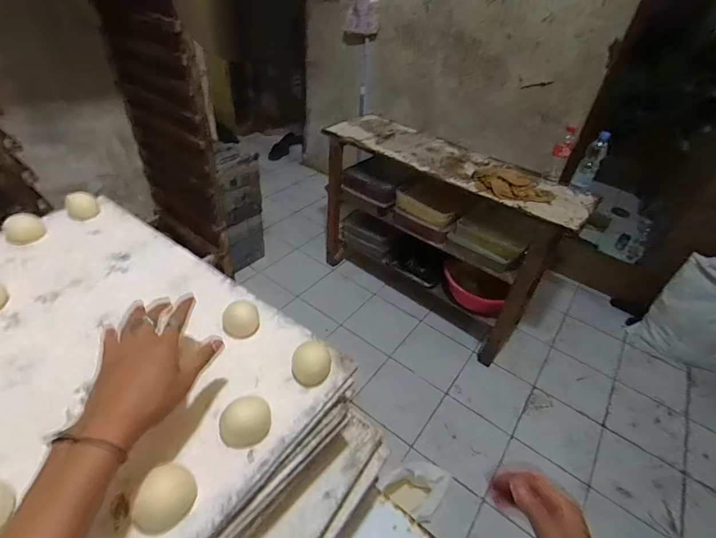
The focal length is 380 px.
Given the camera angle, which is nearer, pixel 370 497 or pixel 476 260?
pixel 370 497

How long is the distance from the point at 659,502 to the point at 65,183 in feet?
8.933

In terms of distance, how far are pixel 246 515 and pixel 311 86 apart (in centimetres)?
273.7

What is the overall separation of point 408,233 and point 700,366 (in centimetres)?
157.1

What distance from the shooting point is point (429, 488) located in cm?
109.7

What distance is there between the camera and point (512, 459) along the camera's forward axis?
56.90 inches

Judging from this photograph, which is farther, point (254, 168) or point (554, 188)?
point (254, 168)

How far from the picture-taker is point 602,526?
53.67 inches

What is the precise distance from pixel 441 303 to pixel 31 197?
1.607m

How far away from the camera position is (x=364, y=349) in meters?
1.858

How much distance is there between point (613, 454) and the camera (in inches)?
57.31

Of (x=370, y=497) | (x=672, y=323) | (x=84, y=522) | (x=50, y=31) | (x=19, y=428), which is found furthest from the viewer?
(x=672, y=323)

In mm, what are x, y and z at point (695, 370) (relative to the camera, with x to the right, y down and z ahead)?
(1640, 491, 1830)

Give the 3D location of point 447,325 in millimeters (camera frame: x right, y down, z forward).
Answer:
(455, 286, 1914)

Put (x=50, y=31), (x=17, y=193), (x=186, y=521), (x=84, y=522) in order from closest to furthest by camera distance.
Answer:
(x=84, y=522)
(x=186, y=521)
(x=17, y=193)
(x=50, y=31)

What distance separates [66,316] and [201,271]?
0.170 meters

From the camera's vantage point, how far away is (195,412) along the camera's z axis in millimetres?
394

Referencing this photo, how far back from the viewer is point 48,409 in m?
0.383

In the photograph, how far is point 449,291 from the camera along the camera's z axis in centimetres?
176.5

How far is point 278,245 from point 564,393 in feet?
5.313

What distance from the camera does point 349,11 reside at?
217.0cm

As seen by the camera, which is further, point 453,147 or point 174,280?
point 453,147

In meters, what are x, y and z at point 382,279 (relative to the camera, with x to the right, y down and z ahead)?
(0.139, 0.059, 2.108)
